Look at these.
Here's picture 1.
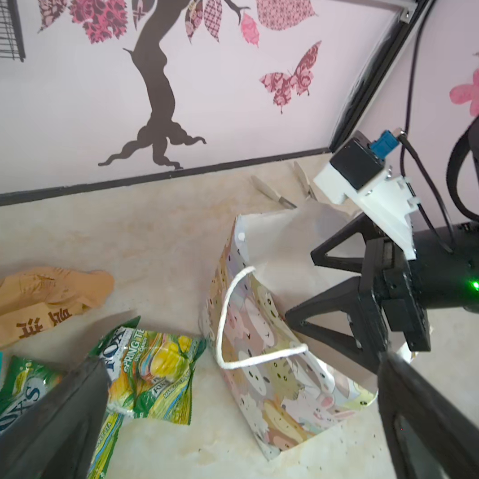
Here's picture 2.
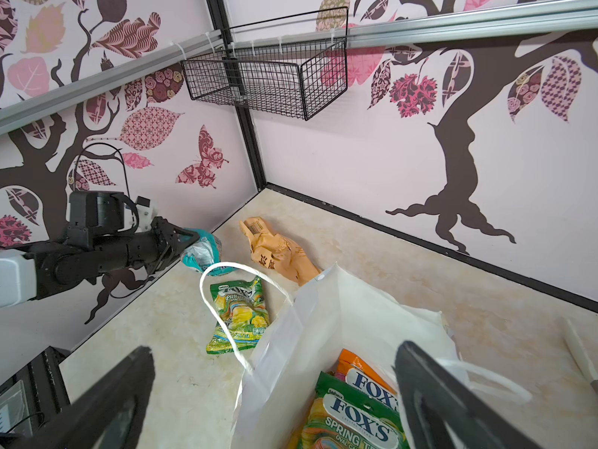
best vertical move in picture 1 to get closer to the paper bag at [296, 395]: down
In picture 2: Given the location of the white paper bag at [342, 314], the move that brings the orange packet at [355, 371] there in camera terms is 1.3 in to the left, 4.1 in up and 1.9 in back.
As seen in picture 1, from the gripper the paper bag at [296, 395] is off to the right.
